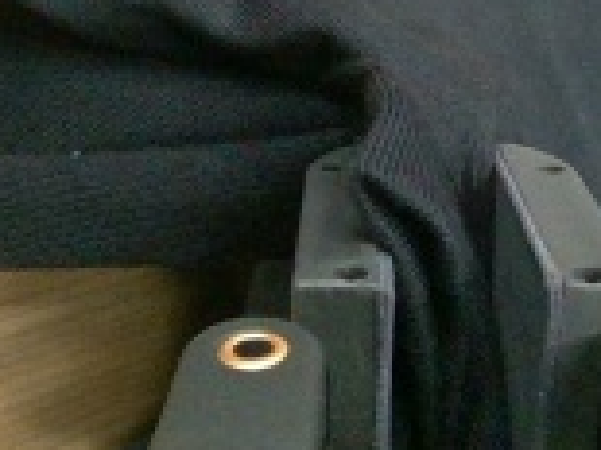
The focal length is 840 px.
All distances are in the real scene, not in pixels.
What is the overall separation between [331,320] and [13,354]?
11.4 cm

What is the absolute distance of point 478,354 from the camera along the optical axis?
0.090 m

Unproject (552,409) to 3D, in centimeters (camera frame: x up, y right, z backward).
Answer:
(-1.7, 2.3, -7.7)

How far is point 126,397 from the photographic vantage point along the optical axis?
17.6 centimetres

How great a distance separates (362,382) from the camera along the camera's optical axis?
0.263 feet

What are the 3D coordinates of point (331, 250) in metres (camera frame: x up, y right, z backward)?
(-0.002, 0.003, -0.082)

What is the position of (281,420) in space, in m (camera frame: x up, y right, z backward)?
(-0.014, -0.001, -0.062)

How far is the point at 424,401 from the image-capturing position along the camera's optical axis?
89 millimetres

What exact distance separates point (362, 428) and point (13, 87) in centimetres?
6.9

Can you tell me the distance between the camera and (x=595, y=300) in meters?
0.074

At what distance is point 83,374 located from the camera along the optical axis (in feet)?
0.578

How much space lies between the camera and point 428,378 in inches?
3.47

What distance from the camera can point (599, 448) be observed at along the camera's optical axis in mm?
78

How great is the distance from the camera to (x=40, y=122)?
0.116 m
